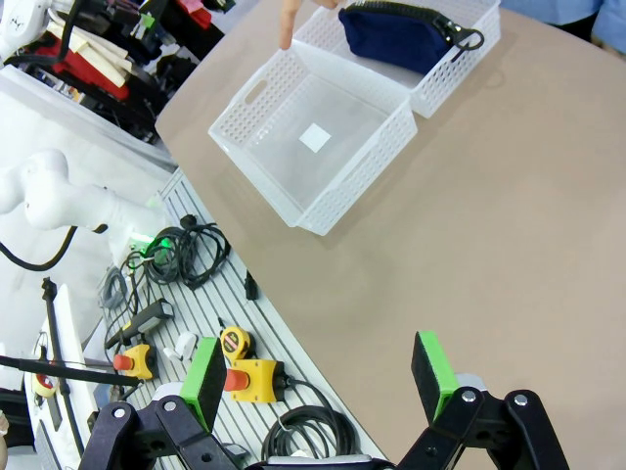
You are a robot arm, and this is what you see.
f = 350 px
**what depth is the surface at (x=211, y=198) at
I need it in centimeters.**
roughly 63.1cm

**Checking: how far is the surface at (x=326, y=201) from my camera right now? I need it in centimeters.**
roughly 42.0cm

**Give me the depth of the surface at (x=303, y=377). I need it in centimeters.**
roughly 57.8cm

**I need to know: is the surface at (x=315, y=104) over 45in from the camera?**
no

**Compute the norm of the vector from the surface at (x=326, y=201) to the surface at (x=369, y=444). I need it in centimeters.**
roughly 36.8cm

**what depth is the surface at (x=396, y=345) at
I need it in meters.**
roughly 0.383m

